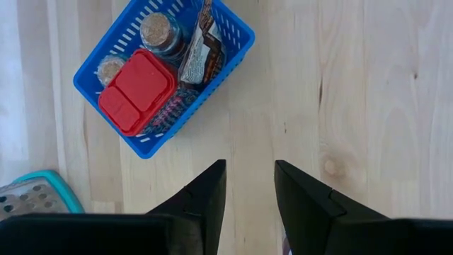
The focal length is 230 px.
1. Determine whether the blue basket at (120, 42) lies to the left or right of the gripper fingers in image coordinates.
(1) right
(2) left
(2) left
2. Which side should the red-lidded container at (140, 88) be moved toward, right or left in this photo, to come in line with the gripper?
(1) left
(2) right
(2) right
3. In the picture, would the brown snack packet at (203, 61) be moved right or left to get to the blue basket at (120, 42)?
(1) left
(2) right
(1) left
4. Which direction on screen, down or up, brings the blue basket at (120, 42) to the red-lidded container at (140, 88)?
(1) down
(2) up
(1) down
